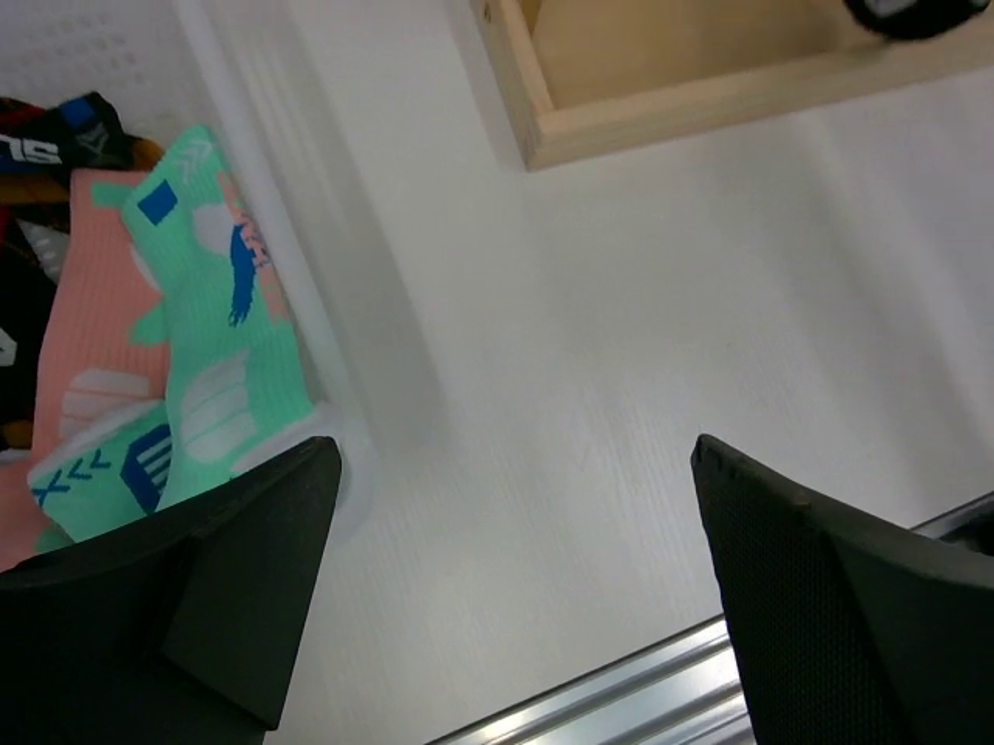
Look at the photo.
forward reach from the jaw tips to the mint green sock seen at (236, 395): 8.5 cm.
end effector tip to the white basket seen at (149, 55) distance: 38.3 cm.
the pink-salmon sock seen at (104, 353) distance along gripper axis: 14.3 cm.
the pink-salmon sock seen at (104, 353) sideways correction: 22.8 cm left.
